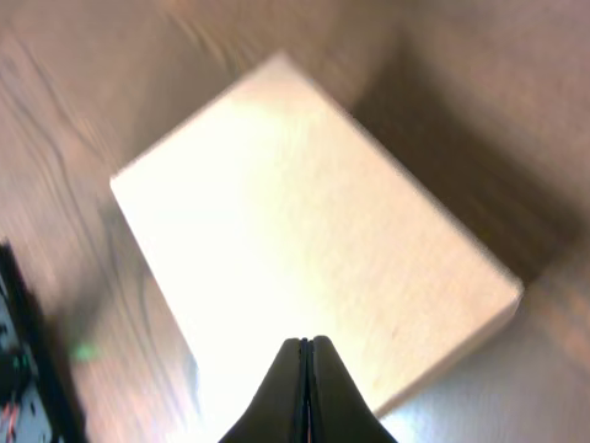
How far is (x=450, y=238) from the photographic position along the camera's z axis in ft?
0.583

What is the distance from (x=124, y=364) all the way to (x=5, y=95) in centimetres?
52.4

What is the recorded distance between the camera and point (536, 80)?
0.263m

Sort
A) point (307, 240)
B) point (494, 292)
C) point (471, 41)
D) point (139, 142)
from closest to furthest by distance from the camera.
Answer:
point (494, 292)
point (307, 240)
point (471, 41)
point (139, 142)

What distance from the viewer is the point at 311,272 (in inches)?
8.12

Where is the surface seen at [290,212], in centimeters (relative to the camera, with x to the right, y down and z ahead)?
(-0.2, -0.5, 21.9)

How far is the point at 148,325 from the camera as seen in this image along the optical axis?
404mm

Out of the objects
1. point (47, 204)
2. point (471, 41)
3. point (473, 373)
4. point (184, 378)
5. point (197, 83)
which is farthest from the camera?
point (47, 204)

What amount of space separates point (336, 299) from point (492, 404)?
0.445 ft

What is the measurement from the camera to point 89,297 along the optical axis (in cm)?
45.8

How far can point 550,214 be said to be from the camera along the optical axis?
0.245 metres

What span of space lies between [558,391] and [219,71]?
15.60 inches

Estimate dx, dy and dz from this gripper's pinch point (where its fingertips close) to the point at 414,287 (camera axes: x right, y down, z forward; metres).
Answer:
(0.051, -0.004, 0.085)

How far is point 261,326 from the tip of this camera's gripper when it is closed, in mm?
123

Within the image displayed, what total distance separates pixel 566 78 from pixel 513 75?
0.106 ft

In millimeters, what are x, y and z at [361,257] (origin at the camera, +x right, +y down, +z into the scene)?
(33, 18, 195)

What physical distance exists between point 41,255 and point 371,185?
491 mm

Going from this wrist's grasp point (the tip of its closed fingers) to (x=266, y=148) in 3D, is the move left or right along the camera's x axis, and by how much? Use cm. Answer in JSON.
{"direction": "left", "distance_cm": 2.0}

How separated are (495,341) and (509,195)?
3.77 inches

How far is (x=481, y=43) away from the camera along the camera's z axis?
0.286m

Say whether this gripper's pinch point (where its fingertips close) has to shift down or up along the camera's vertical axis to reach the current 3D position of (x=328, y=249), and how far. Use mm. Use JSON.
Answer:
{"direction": "up", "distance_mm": 20}

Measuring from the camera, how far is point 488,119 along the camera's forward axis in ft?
0.900

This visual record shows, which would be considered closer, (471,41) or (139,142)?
(471,41)

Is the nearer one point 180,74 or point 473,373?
point 473,373

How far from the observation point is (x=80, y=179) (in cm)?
50.9

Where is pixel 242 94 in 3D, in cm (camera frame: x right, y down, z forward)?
(-3.3, -8.1, 25.4)
